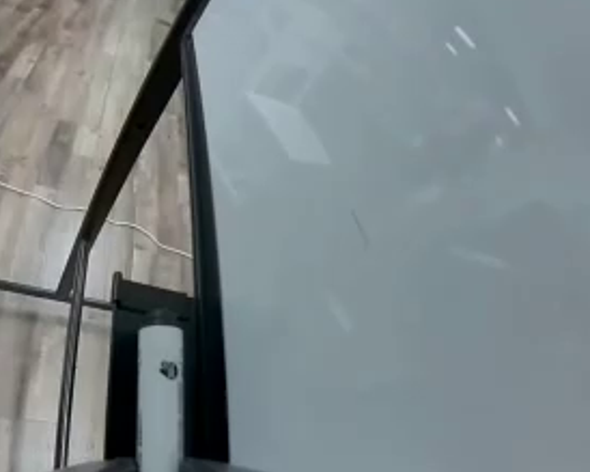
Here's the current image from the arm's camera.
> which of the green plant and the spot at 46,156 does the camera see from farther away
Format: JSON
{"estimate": null}
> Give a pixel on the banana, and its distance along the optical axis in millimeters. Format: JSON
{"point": null, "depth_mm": null}
> Tell me the distance from the camera to the white whiteboard marker. Use millimeters. Format: JSON
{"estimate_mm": 85}
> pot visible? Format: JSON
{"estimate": false}
> Does the spot at 95,104 lie farther from the camera than the black ledge? Format: JSON
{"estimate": true}
